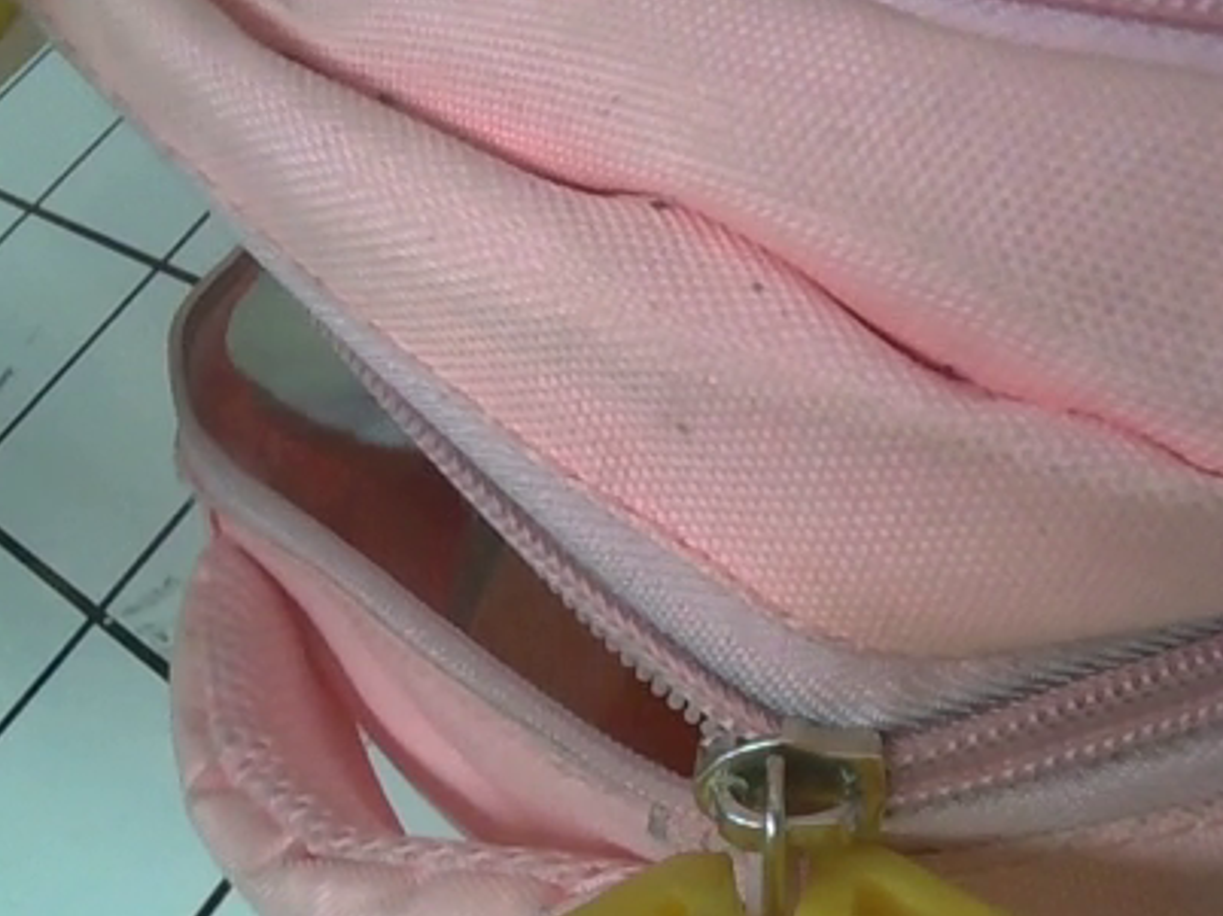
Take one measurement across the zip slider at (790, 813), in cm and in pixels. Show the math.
Real size ≈ 1.3 cm
Edges: (731, 845), (884, 764)
Apparent size = √((884 - 731)² + (845 - 764)²) = 173 px
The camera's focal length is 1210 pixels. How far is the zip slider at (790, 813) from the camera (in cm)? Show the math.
Depth = focal length · real size / apparent size = 1210 · 1.3 / 173 = 9.1 cm
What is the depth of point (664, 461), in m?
0.086
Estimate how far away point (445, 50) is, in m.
0.092
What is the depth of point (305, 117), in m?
0.093
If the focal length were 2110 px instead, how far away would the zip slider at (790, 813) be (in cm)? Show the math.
Depth = focal length · real size / apparent size = 2110 · 1.3 / 173 = 15.9 cm
